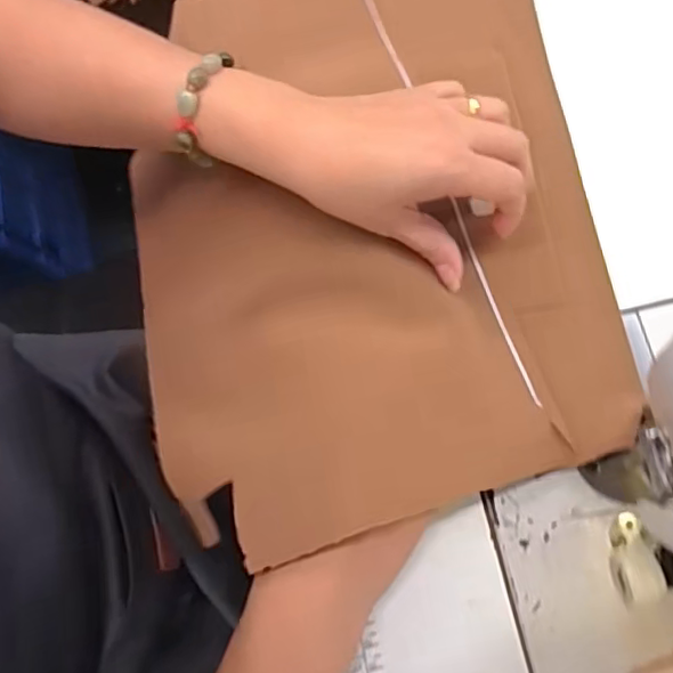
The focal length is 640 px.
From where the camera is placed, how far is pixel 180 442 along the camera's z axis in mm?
373

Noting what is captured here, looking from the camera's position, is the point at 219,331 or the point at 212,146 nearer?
the point at 212,146

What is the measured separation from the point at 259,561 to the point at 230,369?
0.10 meters

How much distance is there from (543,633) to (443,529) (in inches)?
2.72

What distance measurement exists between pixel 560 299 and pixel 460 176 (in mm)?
112

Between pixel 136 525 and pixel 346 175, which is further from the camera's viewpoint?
pixel 136 525

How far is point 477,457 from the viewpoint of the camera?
33.6cm

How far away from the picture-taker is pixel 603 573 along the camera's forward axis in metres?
0.35

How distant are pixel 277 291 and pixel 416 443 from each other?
0.11 meters

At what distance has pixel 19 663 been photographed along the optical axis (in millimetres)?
389

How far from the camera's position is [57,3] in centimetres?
33.0

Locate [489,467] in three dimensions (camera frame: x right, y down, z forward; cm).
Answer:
(8.0, 6.4, 33.9)

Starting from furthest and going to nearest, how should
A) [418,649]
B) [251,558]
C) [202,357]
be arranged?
[202,357], [418,649], [251,558]

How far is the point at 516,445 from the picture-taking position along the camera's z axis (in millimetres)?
346

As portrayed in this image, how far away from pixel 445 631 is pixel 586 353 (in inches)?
6.52

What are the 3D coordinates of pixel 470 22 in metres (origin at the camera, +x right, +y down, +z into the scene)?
(0.092, -0.215, 0.404)

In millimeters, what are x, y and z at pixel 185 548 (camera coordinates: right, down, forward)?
(-104, 143, 484)

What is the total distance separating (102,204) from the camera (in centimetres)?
115.0

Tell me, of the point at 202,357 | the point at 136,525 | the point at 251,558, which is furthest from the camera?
the point at 136,525

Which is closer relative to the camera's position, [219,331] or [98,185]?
[219,331]

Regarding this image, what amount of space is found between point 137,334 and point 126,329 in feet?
0.04

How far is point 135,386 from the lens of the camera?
1.605 ft

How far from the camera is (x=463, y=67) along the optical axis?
400mm
